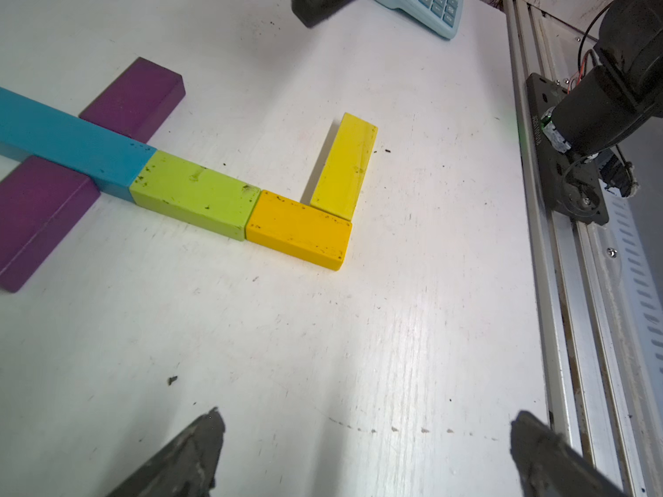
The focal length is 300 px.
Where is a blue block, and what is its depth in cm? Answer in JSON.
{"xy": [32, 129], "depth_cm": 15.4}
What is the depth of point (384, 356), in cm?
17.7
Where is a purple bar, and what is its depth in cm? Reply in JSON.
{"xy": [137, 101], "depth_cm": 18.1}
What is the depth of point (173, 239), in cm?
16.8
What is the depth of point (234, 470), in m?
0.135
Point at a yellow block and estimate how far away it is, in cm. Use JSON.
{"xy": [287, 226], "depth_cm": 17.6}
